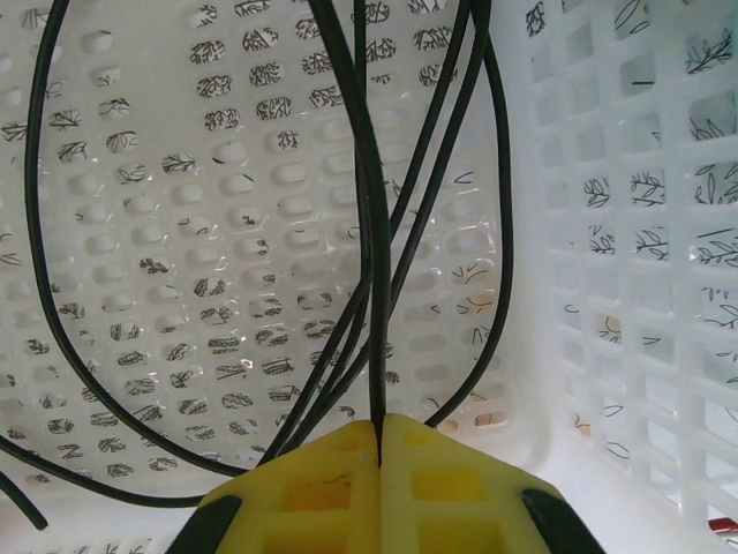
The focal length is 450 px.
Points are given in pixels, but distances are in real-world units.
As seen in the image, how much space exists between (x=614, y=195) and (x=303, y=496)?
84 millimetres

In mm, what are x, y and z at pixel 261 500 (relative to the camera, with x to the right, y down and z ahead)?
(-16, 31, 63)

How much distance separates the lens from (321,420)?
0.478ft

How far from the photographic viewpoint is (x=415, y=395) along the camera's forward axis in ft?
0.467

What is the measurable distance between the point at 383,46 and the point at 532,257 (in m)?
0.072

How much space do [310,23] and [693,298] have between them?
0.373ft

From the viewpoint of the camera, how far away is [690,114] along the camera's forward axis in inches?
2.83

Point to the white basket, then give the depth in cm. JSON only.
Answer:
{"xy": [623, 287], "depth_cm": 9.7}

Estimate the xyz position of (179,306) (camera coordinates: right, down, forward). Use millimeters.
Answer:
(-62, 9, 142)

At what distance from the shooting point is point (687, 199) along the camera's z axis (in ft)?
0.248

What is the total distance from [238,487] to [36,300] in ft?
0.398

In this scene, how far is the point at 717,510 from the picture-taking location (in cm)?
8.5

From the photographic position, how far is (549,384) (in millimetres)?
133

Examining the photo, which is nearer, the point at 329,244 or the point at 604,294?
the point at 604,294

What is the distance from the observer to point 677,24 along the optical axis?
0.071 metres

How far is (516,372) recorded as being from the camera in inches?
5.41

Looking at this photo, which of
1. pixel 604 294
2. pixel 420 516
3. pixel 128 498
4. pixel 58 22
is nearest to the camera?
pixel 420 516

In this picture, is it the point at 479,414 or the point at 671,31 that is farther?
the point at 479,414
